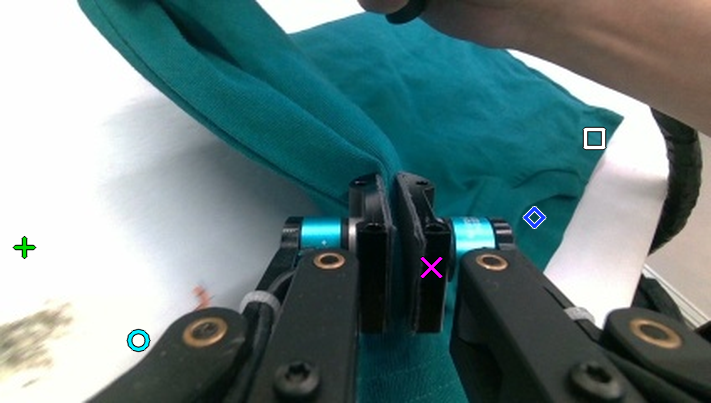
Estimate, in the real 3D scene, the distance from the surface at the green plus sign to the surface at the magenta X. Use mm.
It's about 152 mm.

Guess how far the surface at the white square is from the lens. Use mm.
Roughly 303 mm from the viewpoint.

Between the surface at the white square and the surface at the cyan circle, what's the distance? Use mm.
They're about 343 mm apart.

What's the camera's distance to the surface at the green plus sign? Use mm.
137 mm from the camera.

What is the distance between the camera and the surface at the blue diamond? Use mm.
Roughly 229 mm from the viewpoint.

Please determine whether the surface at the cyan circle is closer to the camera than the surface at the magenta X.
No.

